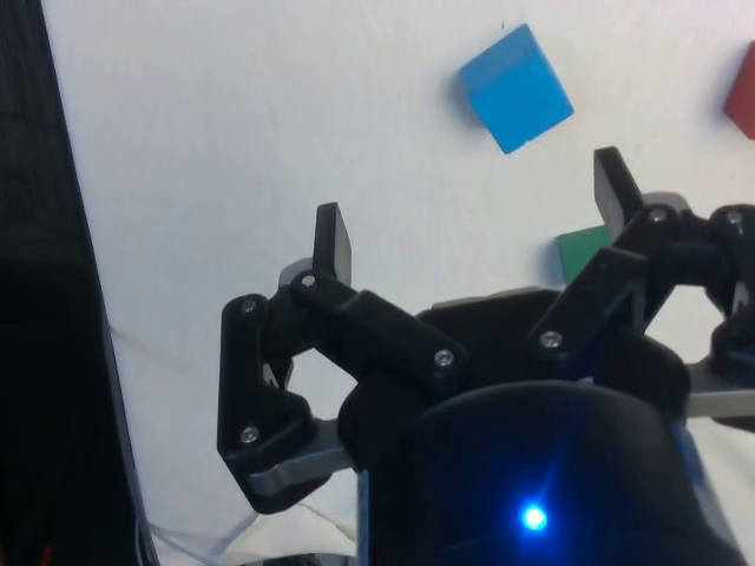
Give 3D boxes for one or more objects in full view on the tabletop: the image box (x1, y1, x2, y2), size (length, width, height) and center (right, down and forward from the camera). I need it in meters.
1. blue cube: [460, 25, 573, 153]; [0.052, 0.050, 0.052]; [0.088, -0.126, 0.463] m

